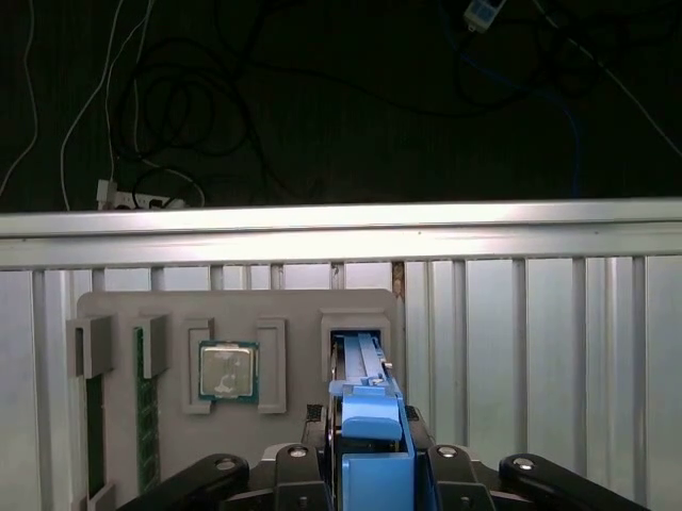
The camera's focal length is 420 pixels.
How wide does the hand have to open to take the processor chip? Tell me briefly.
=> Close to 3.5 centimetres.
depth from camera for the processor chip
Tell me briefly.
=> Maybe 26.0 centimetres.
